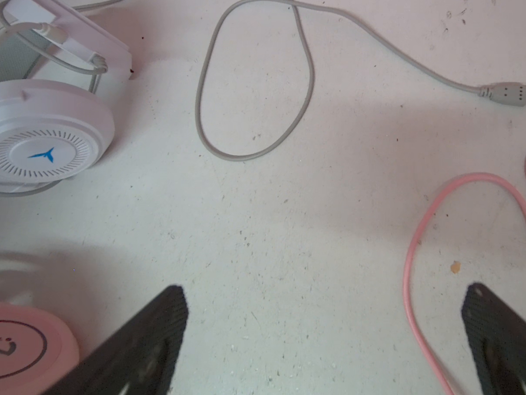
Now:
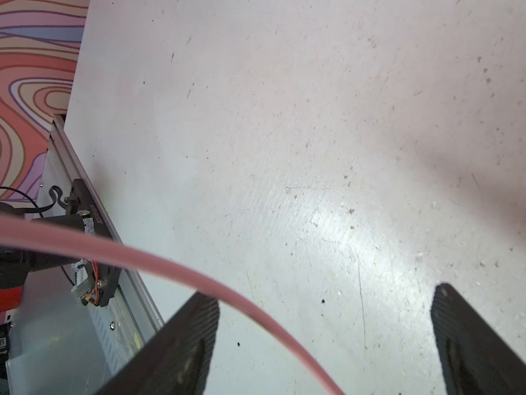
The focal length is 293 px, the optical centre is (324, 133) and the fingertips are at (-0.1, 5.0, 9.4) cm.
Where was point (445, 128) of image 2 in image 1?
[229, 285]
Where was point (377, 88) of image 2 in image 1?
[179, 269]
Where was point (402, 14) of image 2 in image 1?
[190, 211]
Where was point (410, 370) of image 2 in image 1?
out of view
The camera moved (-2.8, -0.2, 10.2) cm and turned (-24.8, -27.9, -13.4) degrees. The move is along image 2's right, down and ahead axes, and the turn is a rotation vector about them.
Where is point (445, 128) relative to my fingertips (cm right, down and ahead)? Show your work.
Match in image 1: (229, 285)
Lens distortion: small
With the camera's turn undone = (229, 285) rotated by (24.8, 27.9, 13.4) degrees = (364, 136)
Parallax in x = 364 − 445 = -81 px
Pixels from centre = 364 − 324 = 40 px
Depth = (focal length × move right − pixels from centre × move ahead) / parallax = (293 × (-2.8) − 40 × 10.2) / (-81) = (-820.4 − 408) / (-81) = -1228.4 / (-81) = 15.2 cm
Right of the camera = (x − centre x) × depth / focal length = (445 − 324) × 15.2 / 293 = 6.3 cm
Down from the camera = (y − centre y) × depth / focal length = (128 − 133) × 15.2 / 293 = -0.3 cm
From the fingertips = (right, down, depth) − fingertips = (6.3, -0.3, 15.2) − (-0.1, 5.0, 9.4) = (6.4, -5.3, 5.8) cm
Between the fingers? no
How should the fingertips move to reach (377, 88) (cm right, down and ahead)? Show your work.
Match in image 1: (179, 269)
Lens distortion: small
With the camera's turn undone = (179, 269) rotated by (24.8, 27.9, 13.4) degrees = (329, 111)
Parallax in x = 329 − 377 = -48 px
Pixels from centre = 329 − 324 = 5 px
Depth = (focal length × move right − pixels from centre × move ahead) / parallax = (293 × (-2.8) − 5 × 10.2) / (-48) = (-820.4 − 51) / (-48) = -871.4 / (-48) = 18.2 cm
Right of the camera ≈ 3.3 cm
Down from the camera ≈ -2.6 cm
From the fingertips = (right, down, depth) − fingertips = (3.3, -2.6, 18.2) − (-0.1, 5.0, 9.4) = (3.4, -7.6, 8.8) cm
Between the fingers? no
